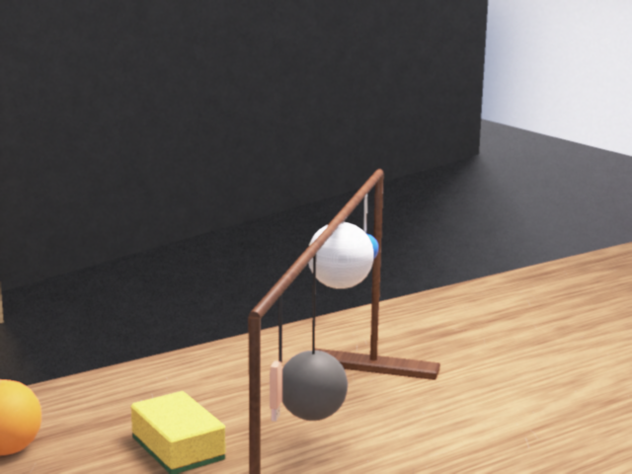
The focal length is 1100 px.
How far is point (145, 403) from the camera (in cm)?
115.7
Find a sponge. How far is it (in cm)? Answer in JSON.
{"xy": [178, 433], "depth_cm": 109.5}
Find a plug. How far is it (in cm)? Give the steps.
Position in the image: (276, 389)
Edges: (276, 360), (276, 421)
Span in the image = 421 - 360 = 61 px
True span ≈ 5.2 cm
Depth = focal length × true span / span in the image = 1100 × 5.2 / 61 = 93.8 cm
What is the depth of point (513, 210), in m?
5.013
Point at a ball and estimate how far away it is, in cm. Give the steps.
Position in the image: (313, 385)
Edges: (314, 355), (314, 420)
Span in the image = 420 - 355 = 65 px
True span ≈ 6.1 cm
Depth = focal length × true span / span in the image = 1100 × 6.1 / 65 = 103.2 cm
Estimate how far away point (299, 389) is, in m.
1.014
